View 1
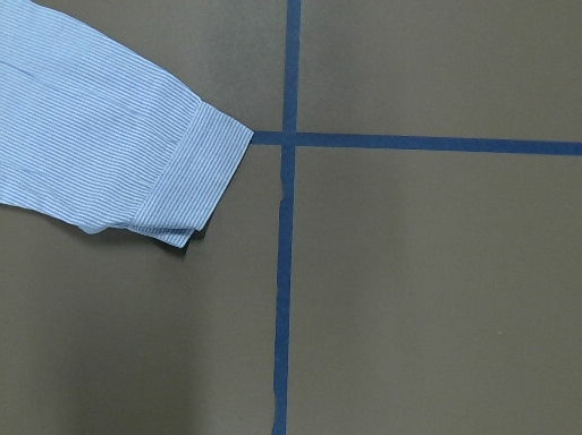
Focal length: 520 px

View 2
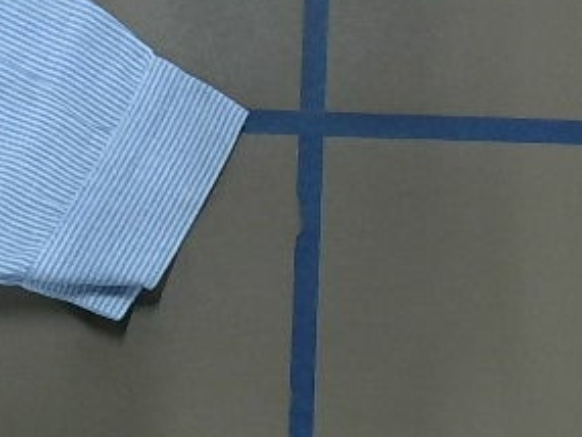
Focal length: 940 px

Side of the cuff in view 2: left.
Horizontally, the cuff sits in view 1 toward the left.
